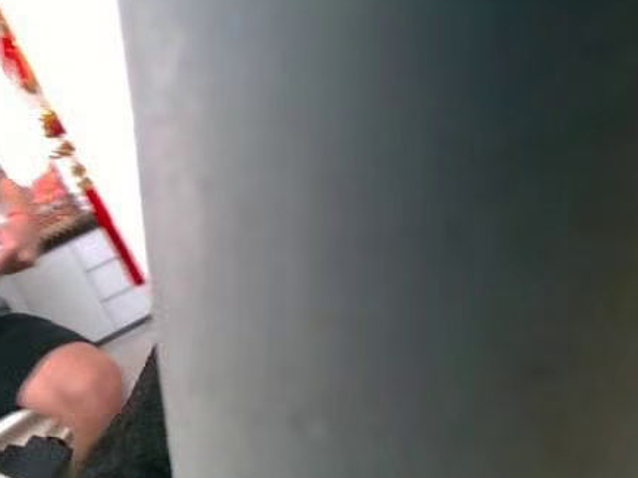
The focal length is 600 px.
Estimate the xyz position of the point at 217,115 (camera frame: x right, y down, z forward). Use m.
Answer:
(-0.009, -0.010, 0.050)

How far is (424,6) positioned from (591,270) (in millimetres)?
24

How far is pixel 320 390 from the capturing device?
53 millimetres

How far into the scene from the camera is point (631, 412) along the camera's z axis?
0.175ft

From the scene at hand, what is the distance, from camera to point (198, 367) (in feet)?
0.194

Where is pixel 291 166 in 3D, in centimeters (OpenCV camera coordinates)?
(-0.2, -0.6, 4.9)

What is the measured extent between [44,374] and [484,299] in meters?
0.957

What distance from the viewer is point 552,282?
48 millimetres

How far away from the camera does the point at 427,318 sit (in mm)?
50

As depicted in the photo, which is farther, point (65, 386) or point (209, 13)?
point (65, 386)

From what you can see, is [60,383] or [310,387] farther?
[60,383]

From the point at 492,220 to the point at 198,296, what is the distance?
2.8cm

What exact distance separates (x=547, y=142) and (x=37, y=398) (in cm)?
96.3

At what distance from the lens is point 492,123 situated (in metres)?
0.046

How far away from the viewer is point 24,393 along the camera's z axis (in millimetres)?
871

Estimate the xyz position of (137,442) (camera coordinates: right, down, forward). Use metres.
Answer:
(-0.022, 0.024, 0.068)

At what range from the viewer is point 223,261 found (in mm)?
54

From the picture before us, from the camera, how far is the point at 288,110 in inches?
1.87

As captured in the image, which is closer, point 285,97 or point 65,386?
point 285,97

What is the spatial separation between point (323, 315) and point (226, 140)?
0.056ft
